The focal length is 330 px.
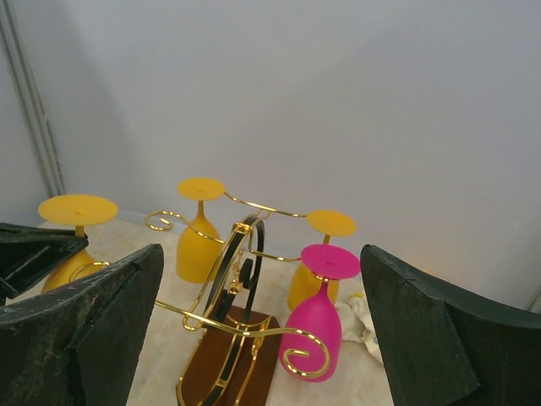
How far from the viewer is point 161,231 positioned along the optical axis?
844 millimetres

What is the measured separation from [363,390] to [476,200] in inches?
16.10

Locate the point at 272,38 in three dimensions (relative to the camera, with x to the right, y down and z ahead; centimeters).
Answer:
(0.4, -30.2, 59.6)

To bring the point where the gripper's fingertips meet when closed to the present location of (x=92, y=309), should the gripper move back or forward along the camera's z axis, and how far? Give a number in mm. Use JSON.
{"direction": "back", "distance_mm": 60}

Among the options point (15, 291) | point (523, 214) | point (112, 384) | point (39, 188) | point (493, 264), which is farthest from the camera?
point (39, 188)

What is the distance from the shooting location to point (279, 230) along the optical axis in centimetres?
79.6

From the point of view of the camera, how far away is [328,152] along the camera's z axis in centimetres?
67.1

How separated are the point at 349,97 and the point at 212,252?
0.373 meters

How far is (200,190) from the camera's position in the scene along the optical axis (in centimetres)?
52.4

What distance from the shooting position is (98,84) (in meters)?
0.743

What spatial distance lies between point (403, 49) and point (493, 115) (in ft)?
0.625

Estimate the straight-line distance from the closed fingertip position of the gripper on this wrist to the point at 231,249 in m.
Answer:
0.222

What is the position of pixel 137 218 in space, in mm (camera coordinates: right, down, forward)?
(-357, 35, 886)

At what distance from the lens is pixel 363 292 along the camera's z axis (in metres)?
0.683

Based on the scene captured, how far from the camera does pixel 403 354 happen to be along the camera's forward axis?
0.104m

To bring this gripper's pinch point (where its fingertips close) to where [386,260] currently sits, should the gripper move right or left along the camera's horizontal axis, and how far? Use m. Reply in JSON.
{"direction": "right", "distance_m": 0.046}

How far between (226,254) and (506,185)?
549 mm

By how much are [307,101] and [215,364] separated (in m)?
0.493

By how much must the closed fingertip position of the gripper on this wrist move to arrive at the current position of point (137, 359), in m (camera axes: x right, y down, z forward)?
(-0.045, 0.036, -0.028)

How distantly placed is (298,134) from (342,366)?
439mm

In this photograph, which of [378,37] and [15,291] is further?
[378,37]

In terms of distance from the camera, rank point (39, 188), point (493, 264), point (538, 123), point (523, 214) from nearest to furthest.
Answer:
point (538, 123) < point (523, 214) < point (493, 264) < point (39, 188)

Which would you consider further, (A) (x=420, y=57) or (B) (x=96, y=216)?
(A) (x=420, y=57)

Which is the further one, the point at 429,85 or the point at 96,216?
the point at 429,85

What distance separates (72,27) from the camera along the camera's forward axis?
0.694 metres

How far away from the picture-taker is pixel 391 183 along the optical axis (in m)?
0.664

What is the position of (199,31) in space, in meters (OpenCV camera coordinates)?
(-0.136, -0.331, 0.626)
